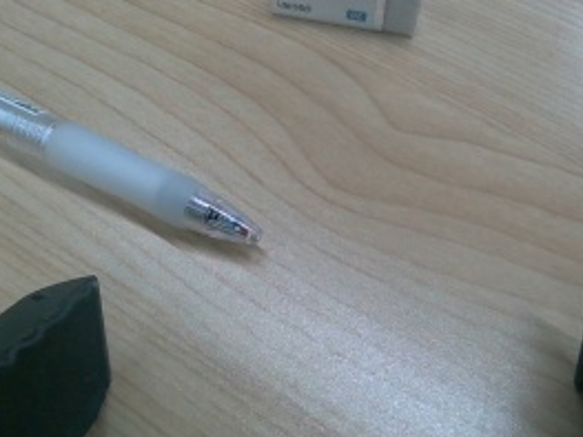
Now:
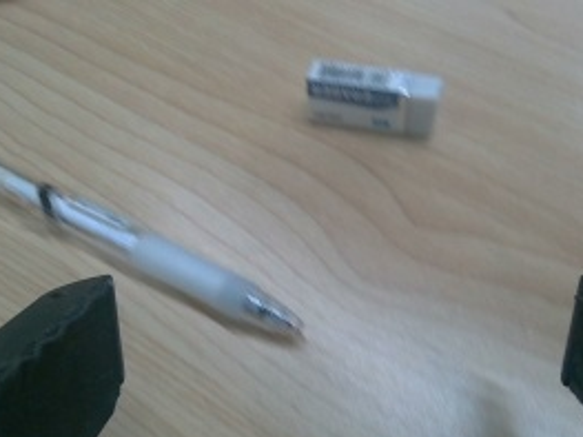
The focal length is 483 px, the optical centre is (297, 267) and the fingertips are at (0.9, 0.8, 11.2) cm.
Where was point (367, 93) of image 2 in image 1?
out of view
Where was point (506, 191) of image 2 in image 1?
[498, 95]
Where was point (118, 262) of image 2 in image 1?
[32, 162]
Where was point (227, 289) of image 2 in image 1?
[166, 191]
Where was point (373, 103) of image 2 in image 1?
out of view
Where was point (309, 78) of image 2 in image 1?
out of view
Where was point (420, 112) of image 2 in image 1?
[401, 6]
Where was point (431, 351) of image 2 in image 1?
[415, 266]
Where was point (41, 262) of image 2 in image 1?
out of view
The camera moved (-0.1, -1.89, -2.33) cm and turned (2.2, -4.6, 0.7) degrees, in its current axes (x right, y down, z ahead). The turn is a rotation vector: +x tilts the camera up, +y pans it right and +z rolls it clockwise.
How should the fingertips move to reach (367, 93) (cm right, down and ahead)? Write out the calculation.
In image 1: out of view, so can't triangulate
Estimated depth ≈ 15.4 cm
Right of the camera = (x − centre x) × depth / focal length = (367 − 297) × 15.4 / 483 = 2.2 cm
Down from the camera = (y − centre y) × depth / focal length = (93 − 267) × 15.4 / 483 = -5.5 cm
Offset = (right, down, depth) − fingertips = (2.2, -5.5, 15.4) − (0.9, 0.8, 11.2) = (1.3, -6.3, 4.2) cm
Would closing now pinch that exact spot? no
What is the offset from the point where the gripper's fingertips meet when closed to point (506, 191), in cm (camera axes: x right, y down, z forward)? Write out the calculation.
In image 1: (498, 95)
Lens distortion: small
With the camera's turn undone = (498, 95) rotated by (-2.2, 4.6, -0.7) degrees = (540, 107)
Shift in y = 107 − 191 = -84 px
Pixels from centre = 107 − 267 = -160 px
Depth = (focal length × move down − pixels from centre × move ahead) / shift = (483 × (-1.89) − (-160) × (-2.33)) / (-84) = (-912.87 − 372.8) / (-84) = -1285.67 / (-84) = 15.3 cm
Right of the camera = (x − centre x) × depth / focal length = (506 − 297) × 15.3 / 483 = 6.6 cm
Down from the camera = (y − centre y) × depth / focal length = (191 − 267) × 15.3 / 483 = -2.4 cm
Offset = (right, down, depth) − fingertips = (6.6, -2.4, 15.3) − (0.9, 0.8, 11.2) = (5.7, -3.2, 4.1) cm
Would closing now pinch that exact spot? no
